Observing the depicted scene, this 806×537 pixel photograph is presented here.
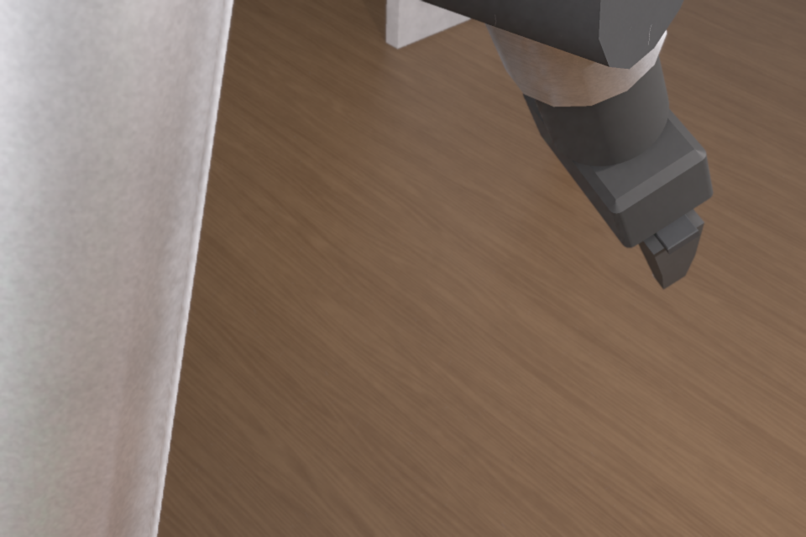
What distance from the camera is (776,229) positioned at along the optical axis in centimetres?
212.1

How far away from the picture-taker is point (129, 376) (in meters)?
0.17

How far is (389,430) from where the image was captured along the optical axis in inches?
65.77

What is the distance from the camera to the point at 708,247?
206.8cm

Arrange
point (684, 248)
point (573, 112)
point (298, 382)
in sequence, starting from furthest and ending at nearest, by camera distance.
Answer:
point (298, 382), point (684, 248), point (573, 112)

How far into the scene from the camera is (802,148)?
7.749 feet

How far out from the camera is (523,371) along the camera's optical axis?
1.78 m

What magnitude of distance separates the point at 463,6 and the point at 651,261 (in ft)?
0.69

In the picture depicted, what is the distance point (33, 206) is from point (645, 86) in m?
0.28

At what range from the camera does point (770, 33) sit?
2.81 metres

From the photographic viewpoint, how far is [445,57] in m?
2.65

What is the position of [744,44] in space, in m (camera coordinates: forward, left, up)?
(2.753, -0.924, 0.606)

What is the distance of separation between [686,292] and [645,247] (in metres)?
1.55

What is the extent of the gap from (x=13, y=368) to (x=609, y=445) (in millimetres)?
1576

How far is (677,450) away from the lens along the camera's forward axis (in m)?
1.66

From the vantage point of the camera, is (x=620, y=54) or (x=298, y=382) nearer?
(x=620, y=54)

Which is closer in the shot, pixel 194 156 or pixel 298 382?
pixel 194 156

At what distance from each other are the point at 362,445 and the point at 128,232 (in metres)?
1.51

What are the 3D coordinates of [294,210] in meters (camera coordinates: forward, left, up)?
(2.123, 0.227, 0.122)

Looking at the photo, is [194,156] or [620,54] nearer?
[194,156]

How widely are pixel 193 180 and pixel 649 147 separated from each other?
0.28 metres

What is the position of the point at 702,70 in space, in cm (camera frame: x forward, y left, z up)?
(263.8, -77.7, 51.5)

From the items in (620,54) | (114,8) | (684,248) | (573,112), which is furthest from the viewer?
(684,248)
